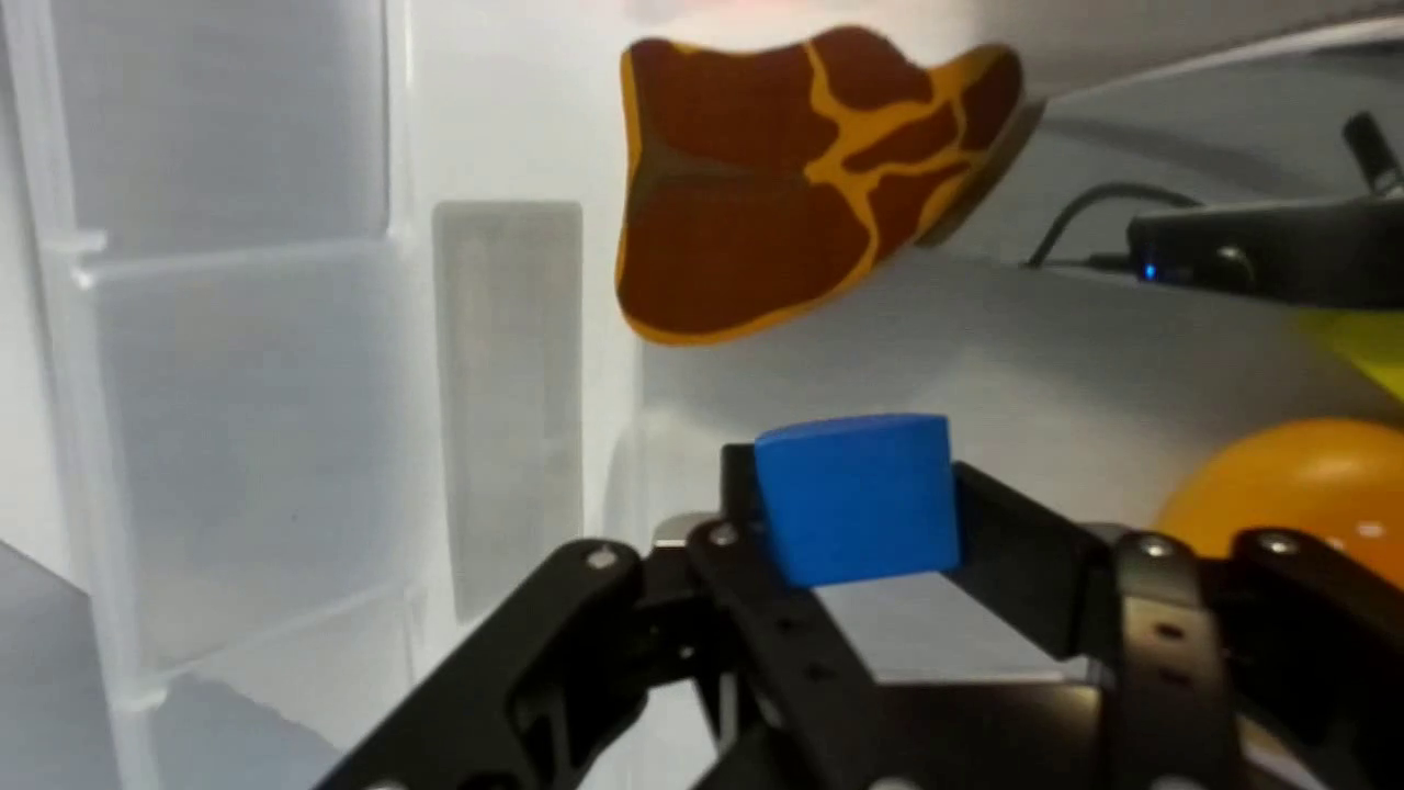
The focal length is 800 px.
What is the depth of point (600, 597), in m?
0.109
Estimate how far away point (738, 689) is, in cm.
10.1
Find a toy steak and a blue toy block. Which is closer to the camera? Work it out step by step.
Toy steak: at (767, 199), depth ≈ 16.6 cm
Blue toy block: at (862, 510), depth ≈ 13.9 cm
Depths: 13.9 < 16.6
Closer to the camera: blue toy block
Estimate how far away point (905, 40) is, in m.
0.167
